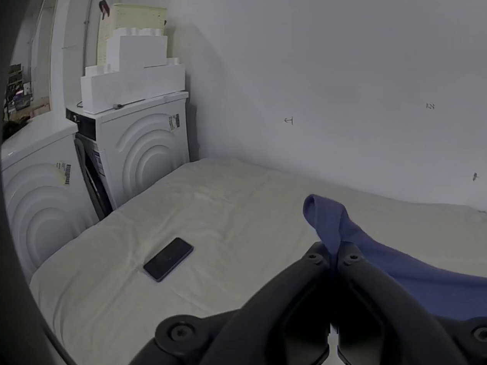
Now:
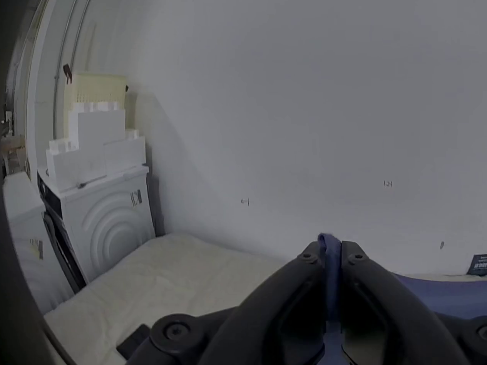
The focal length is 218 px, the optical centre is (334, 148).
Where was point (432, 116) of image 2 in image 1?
[473, 48]
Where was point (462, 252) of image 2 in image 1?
out of view
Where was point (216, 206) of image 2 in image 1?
[258, 126]
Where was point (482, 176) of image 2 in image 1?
out of view
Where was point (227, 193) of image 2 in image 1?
[271, 112]
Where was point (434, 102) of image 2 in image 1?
[475, 36]
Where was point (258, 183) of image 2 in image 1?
[304, 100]
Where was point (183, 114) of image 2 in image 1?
[228, 37]
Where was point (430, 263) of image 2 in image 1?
[462, 194]
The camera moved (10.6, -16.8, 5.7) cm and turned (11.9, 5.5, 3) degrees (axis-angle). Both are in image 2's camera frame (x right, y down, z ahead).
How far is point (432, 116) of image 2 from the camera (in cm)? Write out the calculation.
Match in image 1: (473, 48)
Lens distortion: too large to triangulate
Estimated depth ≈ 86.8 cm
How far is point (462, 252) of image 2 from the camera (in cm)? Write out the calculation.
Match in image 1: out of view, so can't triangulate
Estimated depth ≈ 93.2 cm
